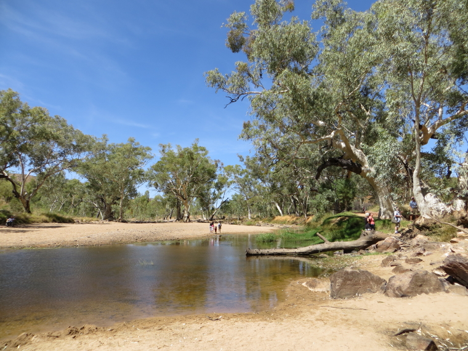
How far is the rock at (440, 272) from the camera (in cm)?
676.8
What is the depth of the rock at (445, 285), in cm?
607.2
